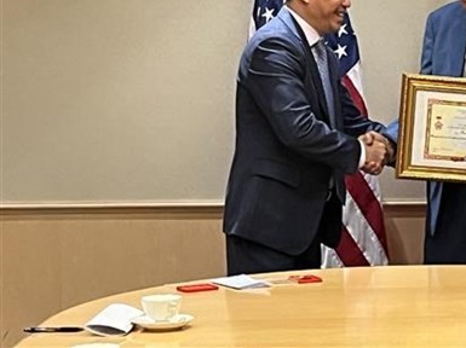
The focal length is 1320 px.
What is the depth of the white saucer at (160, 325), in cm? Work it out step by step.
Edge pixels: (133, 322), (192, 321)
True size ≈ 11.2 cm
Size in pixels = sqrt((192 - 133)^2 + (322 - 321)^2) = 59 px
Distance = focal length * true size / size in pixels = 1320 * 11.2 / 59 = 250.6 cm
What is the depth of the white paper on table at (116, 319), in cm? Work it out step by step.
Edge pixels: (83, 326), (135, 325)
True size ≈ 9.8 cm
Size in pixels = sqrt((135 - 83)^2 + (326 - 325)^2) = 52 px
Distance = focal length * true size / size in pixels = 1320 * 9.8 / 52 = 248.8 cm
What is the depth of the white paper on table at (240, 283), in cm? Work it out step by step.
Edge pixels: (213, 283), (264, 280)
True size ≈ 11.6 cm
Size in pixels = sqrt((264 - 213)^2 + (283 - 280)^2) = 51 px
Distance = focal length * true size / size in pixels = 1320 * 11.6 / 51 = 300.2 cm
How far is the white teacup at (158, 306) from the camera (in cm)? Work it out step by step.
Edge pixels: (141, 305), (180, 305)
True size ≈ 7.5 cm
Size in pixels = 180 - 141 = 39 px
Distance = focal length * true size / size in pixels = 1320 * 7.5 / 39 = 253.8 cm
